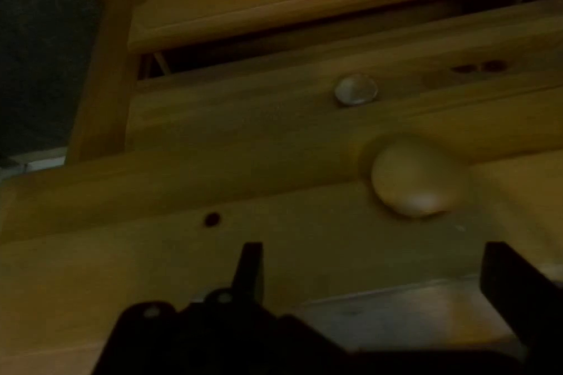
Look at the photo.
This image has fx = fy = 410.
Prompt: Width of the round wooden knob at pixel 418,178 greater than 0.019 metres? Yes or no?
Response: Yes

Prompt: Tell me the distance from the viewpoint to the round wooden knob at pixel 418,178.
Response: Roughly 0.196 metres

